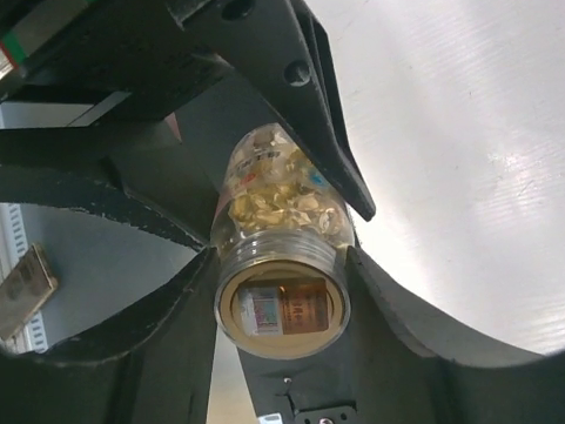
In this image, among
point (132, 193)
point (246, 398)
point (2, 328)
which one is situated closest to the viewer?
point (132, 193)

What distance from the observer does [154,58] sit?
0.435 ft

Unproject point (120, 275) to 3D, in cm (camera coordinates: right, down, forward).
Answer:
(-20.4, 8.0, 58.0)

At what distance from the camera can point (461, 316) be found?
382 mm

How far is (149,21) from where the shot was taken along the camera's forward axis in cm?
11.1

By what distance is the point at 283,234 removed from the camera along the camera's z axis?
139 millimetres

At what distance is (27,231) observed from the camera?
68.2 cm

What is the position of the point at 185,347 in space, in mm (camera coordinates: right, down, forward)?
(-19, 26, 90)

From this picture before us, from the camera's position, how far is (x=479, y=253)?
1.226 ft

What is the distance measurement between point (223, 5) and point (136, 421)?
0.080 metres

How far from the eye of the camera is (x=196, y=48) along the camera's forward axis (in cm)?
14.3

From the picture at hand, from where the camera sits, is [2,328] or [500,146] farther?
[2,328]

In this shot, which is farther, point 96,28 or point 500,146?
point 500,146

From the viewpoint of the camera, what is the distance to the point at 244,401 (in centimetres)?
49.0

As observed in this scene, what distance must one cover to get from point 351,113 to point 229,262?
321 mm

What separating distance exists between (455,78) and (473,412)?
37.7cm

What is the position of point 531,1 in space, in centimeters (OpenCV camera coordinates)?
(19.6, -16.5, 35.1)

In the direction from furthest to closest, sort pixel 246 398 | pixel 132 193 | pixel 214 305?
pixel 246 398
pixel 132 193
pixel 214 305

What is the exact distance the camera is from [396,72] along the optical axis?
40.6cm

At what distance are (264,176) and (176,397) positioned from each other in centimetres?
9.6

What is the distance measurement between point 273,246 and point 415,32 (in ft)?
1.097

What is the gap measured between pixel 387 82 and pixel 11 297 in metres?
0.619

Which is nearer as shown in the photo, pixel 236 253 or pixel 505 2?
pixel 236 253
